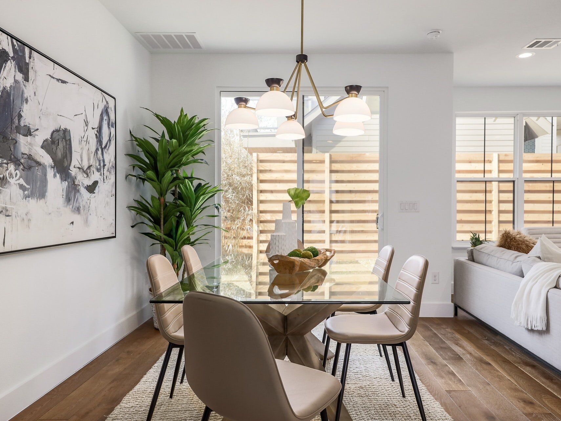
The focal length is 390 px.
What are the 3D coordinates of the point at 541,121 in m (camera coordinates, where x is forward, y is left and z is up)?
(5.08, -3.42, 1.16)

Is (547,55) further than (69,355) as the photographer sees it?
Yes

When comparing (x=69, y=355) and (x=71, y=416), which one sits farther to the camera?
(x=69, y=355)

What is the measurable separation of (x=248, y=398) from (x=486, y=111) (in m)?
5.09

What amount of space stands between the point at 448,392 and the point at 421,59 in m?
3.11

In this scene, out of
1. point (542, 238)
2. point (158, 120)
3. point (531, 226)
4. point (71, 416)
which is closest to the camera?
point (71, 416)

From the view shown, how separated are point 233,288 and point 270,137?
2.60 m

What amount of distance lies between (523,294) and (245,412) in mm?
2341

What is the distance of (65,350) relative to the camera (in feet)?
8.17

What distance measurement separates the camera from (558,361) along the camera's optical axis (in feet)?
7.77

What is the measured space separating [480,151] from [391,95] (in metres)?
1.93

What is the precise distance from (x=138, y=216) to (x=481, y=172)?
4243mm

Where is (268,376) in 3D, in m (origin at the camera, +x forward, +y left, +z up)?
(1.10, 0.04, -0.47)

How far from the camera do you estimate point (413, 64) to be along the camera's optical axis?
3931 millimetres

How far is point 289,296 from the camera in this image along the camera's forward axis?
5.16 ft

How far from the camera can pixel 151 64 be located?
13.0 feet

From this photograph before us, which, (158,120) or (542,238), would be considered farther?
(158,120)

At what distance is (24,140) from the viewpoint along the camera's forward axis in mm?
2056

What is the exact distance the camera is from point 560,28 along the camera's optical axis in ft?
10.8

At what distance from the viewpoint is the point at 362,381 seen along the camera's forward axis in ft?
7.86

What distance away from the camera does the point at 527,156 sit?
508 centimetres

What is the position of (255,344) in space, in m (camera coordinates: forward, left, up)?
(1.09, 0.07, -0.38)

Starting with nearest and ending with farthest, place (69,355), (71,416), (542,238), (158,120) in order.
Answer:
(71,416) < (69,355) < (542,238) < (158,120)
